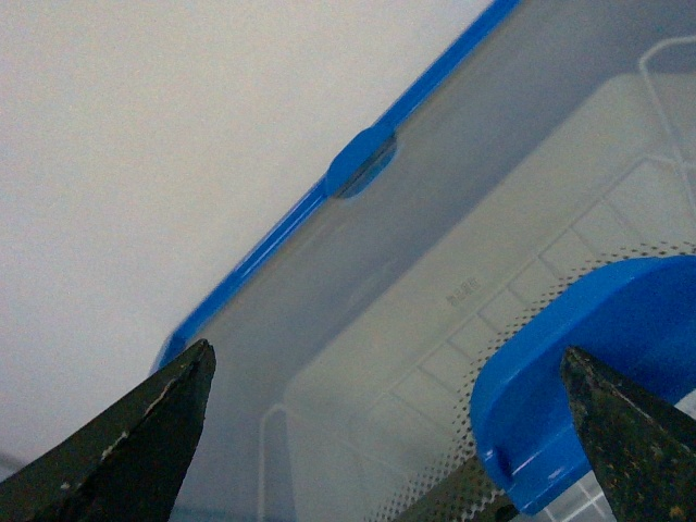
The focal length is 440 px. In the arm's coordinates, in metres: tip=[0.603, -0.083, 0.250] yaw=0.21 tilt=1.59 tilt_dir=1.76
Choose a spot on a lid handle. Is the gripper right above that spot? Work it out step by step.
Lid handle: pixel (533, 368)
Going straight down, the gripper lands at: (458, 418)
Error right in the image ≈ 0.025 m
Error up in the image ≈ -0.004 m
Image right, in the arm's axes = (cos(yaw), sin(yaw)) = (cos(0.21), sin(0.21)) = (0.978, 0.208)
Image up, in the arm's axes = (-sin(yaw), cos(yaw)) = (-0.208, 0.978)
Move = error right × image right + error up × image up = 0.025 × (0.978, 0.208) + (-0.004) × (-0.208, 0.978) = (0.025, 0.001) m
Goal = tip + move = (0.603, -0.083) + (0.025, 0.001) = (0.628, -0.082) m
Distance to move = √(0.025² + 0.001²) = 0.025 m
Lined up (within 0.02 m)? 0.025 ≥ 0.02, so no
